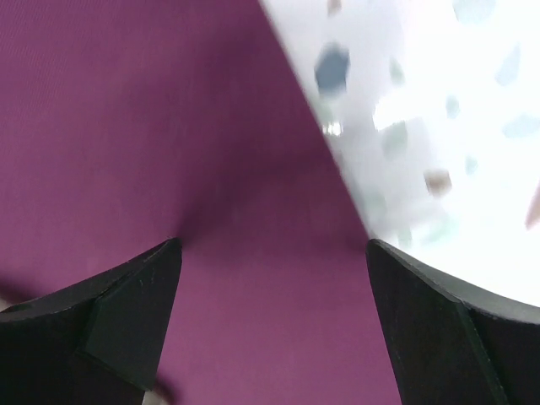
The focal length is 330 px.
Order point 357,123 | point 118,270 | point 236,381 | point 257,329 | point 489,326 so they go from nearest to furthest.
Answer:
point 489,326 < point 118,270 < point 357,123 < point 257,329 < point 236,381

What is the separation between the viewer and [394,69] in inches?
4.62

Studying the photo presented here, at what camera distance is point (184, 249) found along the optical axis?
0.157 m

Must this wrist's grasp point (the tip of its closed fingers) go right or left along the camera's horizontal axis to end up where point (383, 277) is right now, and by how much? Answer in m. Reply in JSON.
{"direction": "right", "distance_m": 0.043}

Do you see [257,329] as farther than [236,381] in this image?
No

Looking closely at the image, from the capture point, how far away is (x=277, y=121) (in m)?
0.126

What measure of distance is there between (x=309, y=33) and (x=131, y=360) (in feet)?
0.389

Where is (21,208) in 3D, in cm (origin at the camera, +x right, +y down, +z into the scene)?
(-11.2, 0.0, 14.4)

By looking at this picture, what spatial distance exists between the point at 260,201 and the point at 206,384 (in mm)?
144

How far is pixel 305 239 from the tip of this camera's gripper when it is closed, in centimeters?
1.6

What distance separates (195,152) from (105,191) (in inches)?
1.75

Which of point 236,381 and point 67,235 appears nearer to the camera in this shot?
point 67,235

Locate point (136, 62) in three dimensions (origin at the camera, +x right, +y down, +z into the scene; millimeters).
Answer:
(-49, -50, 114)

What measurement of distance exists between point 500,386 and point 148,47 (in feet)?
0.439

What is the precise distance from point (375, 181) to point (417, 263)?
0.043 m

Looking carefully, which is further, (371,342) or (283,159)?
(371,342)

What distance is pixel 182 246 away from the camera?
15.7cm

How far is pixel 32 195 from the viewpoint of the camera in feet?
0.462

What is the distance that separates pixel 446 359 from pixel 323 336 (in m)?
0.118

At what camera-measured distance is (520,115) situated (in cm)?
12.6

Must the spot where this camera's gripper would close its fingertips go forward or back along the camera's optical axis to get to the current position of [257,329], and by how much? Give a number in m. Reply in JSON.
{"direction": "forward", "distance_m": 0.038}

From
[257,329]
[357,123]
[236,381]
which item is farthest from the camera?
[236,381]

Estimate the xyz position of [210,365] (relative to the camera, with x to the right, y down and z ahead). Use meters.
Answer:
(-0.041, 0.098, 0.205)

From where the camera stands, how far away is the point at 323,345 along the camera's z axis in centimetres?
19.7

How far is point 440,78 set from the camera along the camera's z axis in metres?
0.119

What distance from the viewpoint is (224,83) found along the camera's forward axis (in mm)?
118

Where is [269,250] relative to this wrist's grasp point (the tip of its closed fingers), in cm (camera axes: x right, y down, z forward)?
(-0.2, 0.2, 0.9)
